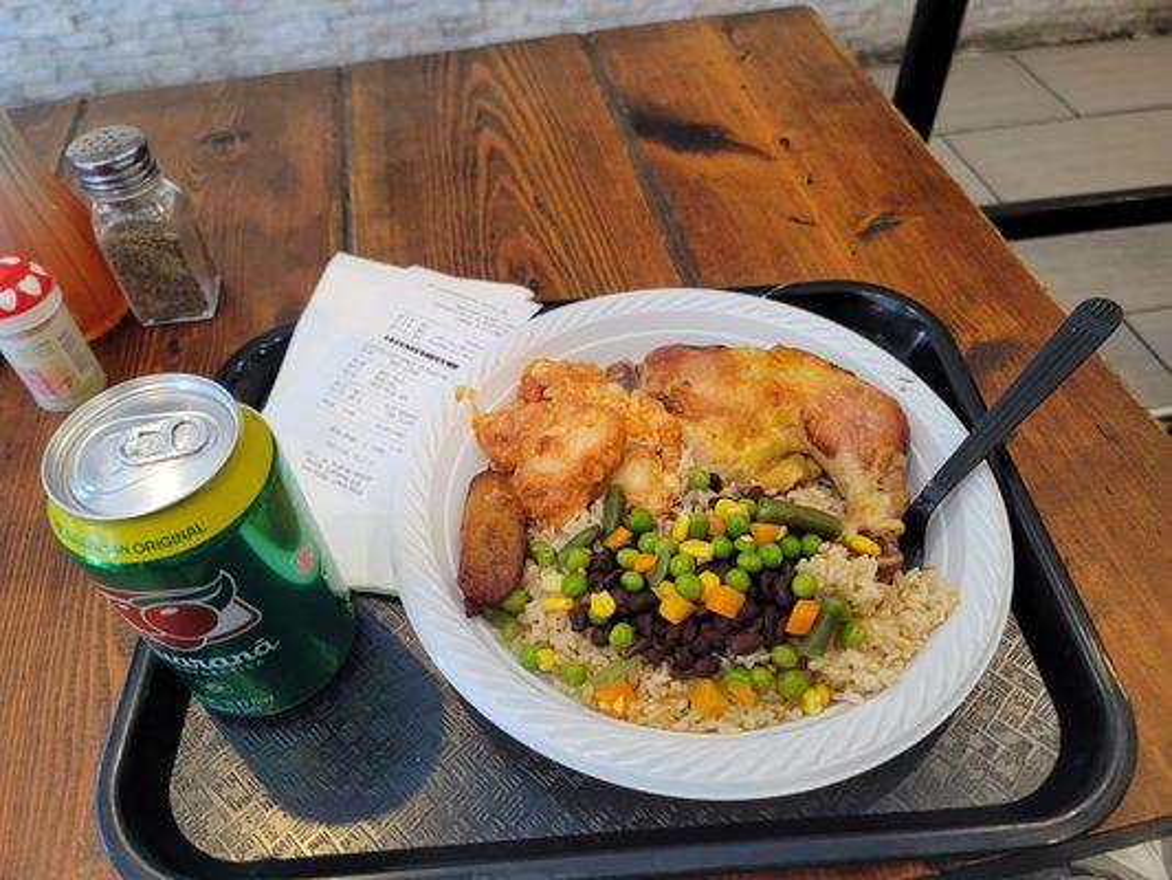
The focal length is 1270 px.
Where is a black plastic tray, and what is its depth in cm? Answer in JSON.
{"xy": [564, 819], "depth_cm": 42.7}
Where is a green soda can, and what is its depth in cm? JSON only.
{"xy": [201, 542], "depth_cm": 38.0}
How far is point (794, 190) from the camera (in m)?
0.67
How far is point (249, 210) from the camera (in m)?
0.68
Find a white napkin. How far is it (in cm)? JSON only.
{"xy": [374, 390], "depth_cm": 56.7}
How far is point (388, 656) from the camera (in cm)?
47.4
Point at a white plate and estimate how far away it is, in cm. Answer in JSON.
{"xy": [693, 753], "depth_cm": 41.1}
